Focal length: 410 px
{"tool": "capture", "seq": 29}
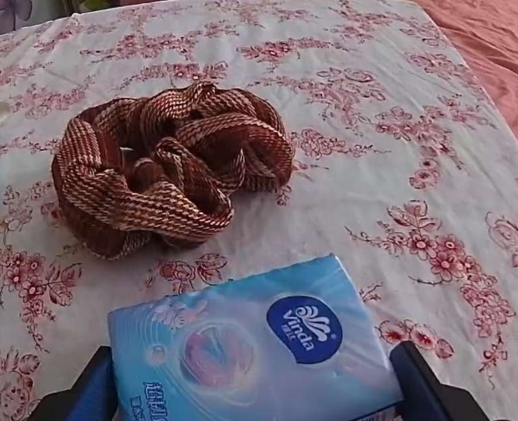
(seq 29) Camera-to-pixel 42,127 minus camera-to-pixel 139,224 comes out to 88 millimeters.
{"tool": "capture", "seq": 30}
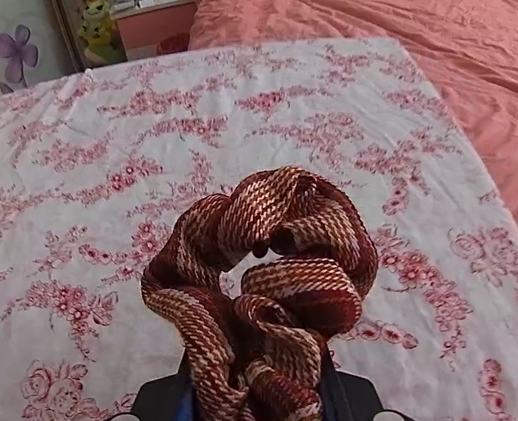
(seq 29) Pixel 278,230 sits 156 millimeters from the camera.
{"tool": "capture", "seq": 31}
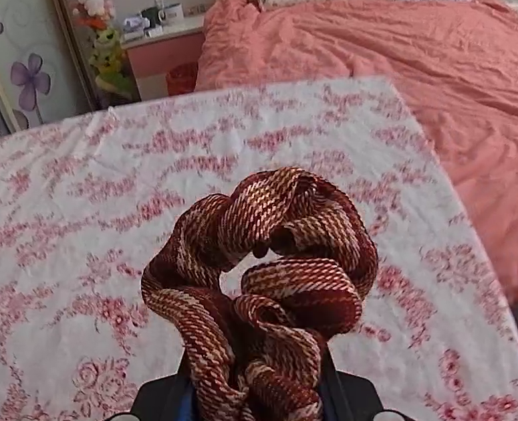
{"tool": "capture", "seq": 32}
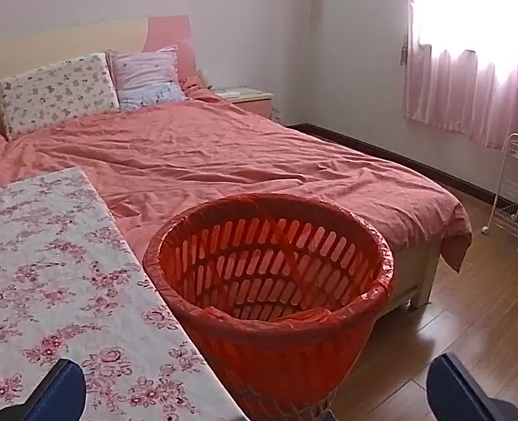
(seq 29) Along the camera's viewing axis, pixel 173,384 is 96 millimeters out.
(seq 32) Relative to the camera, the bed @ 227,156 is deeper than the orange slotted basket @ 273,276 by 932 millimeters.
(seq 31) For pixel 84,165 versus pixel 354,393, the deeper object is pixel 84,165.
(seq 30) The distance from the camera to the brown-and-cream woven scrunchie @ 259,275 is 102 millimeters.
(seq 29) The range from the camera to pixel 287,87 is 224 millimeters.
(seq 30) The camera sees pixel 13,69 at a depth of 1575 millimeters.
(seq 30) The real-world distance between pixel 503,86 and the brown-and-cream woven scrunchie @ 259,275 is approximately 1008 millimeters.
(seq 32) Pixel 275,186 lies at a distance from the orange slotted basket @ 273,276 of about 662 millimeters.
